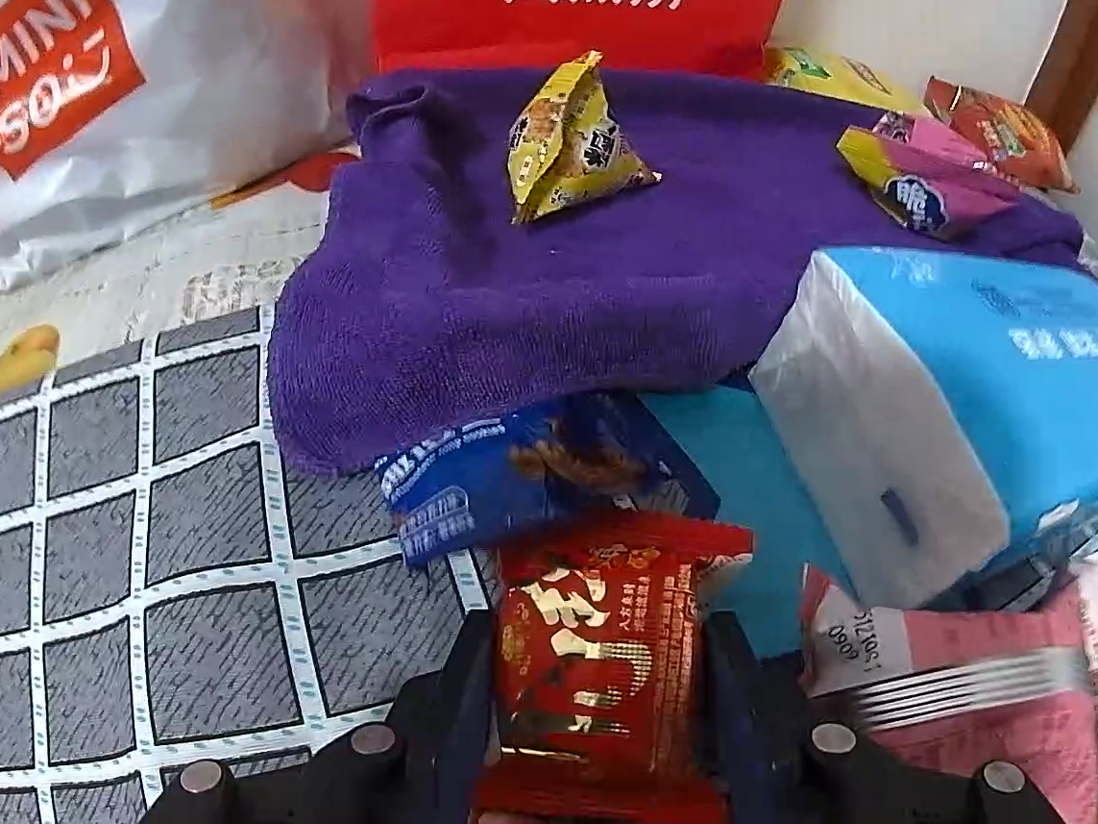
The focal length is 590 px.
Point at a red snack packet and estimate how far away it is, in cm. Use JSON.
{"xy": [597, 661], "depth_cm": 10.0}
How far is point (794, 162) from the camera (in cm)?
28.2
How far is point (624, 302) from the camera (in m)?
0.141
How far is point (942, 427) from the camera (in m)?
0.107
